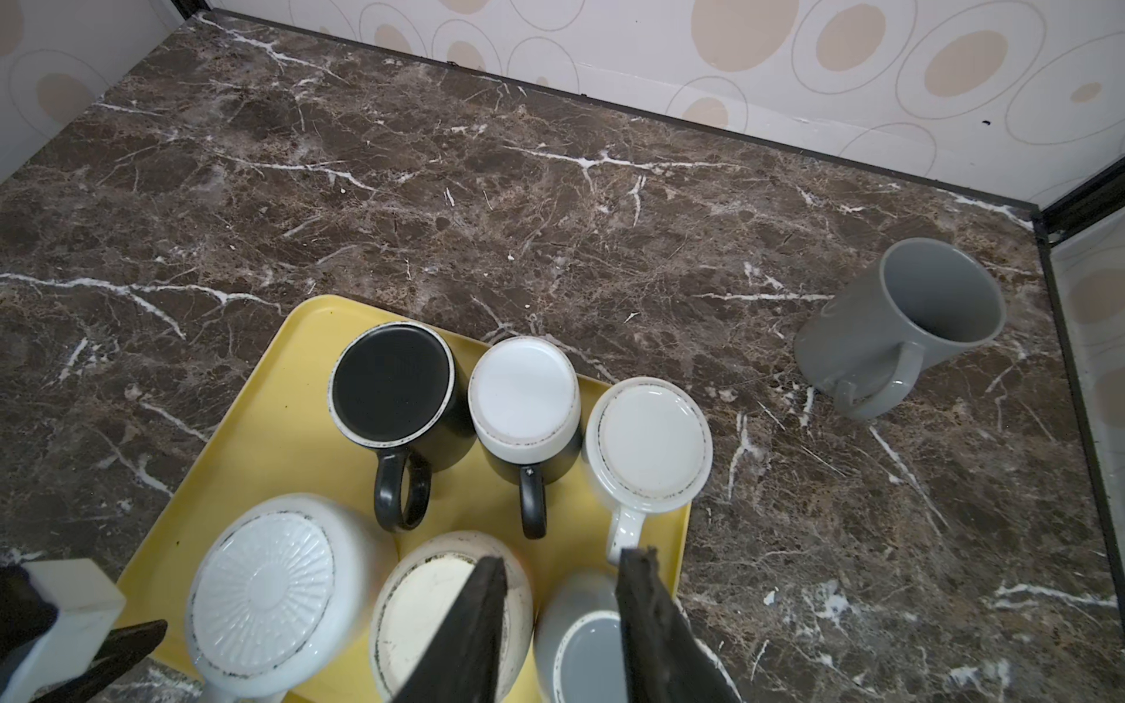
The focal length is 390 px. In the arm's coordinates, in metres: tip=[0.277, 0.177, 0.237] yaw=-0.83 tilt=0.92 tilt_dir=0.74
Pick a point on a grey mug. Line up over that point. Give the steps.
Grey mug: at (578, 645)
Where the gripper would land: (559, 557)
Error right in the image ≈ 0.009 m
Error up in the image ≈ -0.036 m
Image right, in the arm's axes = (cos(yaw), sin(yaw)) = (cos(-0.83), sin(-0.83)) = (0.675, -0.738)
Image up, in the arm's axes = (-sin(yaw), cos(yaw)) = (0.738, 0.675)
Move = error right × image right + error up × image up = 0.009 × (0.675, -0.738) + (-0.036) × (0.738, 0.675) = (-0.020, -0.031) m
Target = tip + move = (0.277, 0.177) + (-0.020, -0.031) = (0.257, 0.146) m
Distance to move = √((-0.020)² + (-0.031)²) = 0.037 m
Lined up already (within 0.02 m)? 0.037 ≥ 0.02, so no
